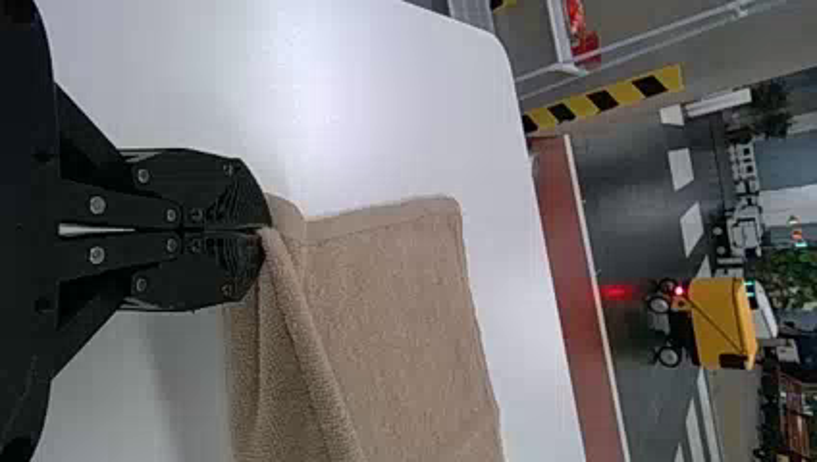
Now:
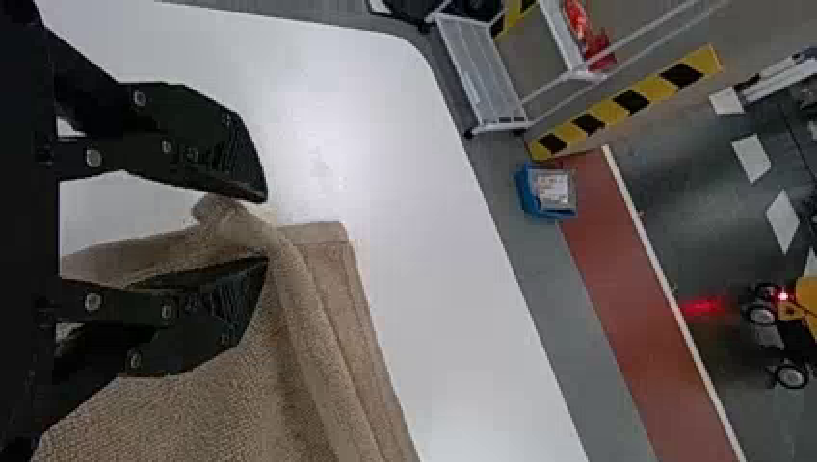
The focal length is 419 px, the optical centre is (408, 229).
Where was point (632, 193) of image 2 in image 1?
[581, 182]
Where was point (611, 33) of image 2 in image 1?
[602, 36]
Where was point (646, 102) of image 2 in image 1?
[615, 104]
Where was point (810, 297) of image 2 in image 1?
[699, 295]
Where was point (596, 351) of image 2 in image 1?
hidden
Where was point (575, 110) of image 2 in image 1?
[552, 98]
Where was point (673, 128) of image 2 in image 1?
[624, 128]
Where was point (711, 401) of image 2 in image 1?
[607, 368]
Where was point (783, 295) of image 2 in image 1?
[679, 290]
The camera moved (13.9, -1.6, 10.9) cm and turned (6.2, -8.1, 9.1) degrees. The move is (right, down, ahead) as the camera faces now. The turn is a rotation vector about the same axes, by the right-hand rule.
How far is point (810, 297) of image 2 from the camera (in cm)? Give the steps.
Match in image 1: (699, 295)
Lens distortion: small
Without the rotation = (699, 295) rotated by (-6.2, 8.1, -9.1) degrees = (816, 294)
Parallax in x = 816 - 810 = 6 px, too small to triangulate
Depth by eye ≈ 312.7 cm
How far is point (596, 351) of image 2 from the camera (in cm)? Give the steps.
Match in image 1: hidden, so can't triangulate
Depth by eye ≈ 186.1 cm
